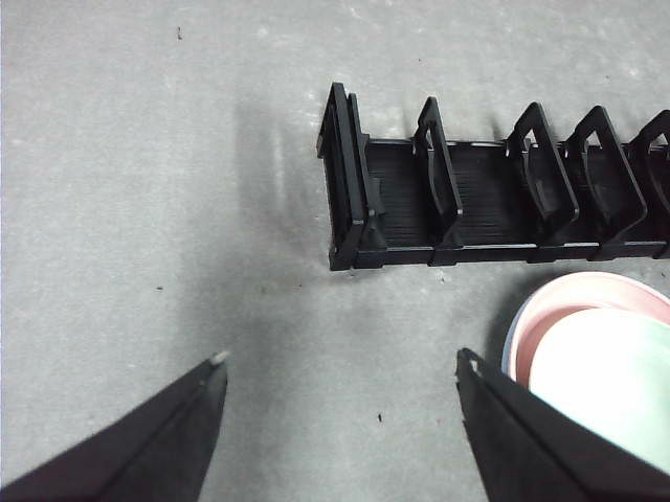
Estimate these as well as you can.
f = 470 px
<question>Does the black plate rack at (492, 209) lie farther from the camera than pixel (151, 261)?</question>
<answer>Yes</answer>
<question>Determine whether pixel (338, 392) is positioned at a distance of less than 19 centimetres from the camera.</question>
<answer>No</answer>
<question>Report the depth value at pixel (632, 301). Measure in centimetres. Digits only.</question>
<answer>40.3</answer>
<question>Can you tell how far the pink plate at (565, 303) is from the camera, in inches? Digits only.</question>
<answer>15.5</answer>
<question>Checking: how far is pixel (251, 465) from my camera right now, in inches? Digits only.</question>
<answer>12.1</answer>
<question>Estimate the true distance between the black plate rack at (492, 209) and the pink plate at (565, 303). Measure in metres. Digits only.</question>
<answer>0.101</answer>
